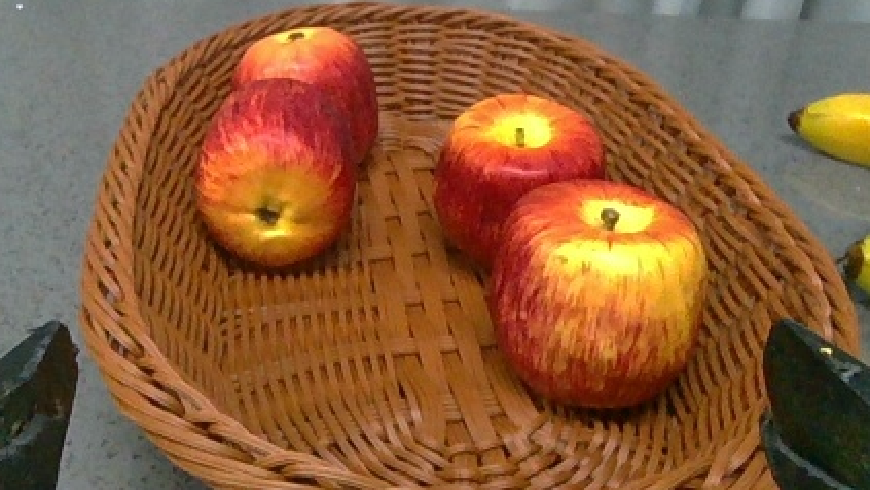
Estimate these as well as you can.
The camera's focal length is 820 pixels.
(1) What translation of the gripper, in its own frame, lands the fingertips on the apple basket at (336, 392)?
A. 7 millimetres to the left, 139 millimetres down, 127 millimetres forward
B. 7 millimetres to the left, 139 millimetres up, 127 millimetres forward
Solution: A
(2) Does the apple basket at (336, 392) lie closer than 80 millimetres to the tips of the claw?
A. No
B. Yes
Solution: A
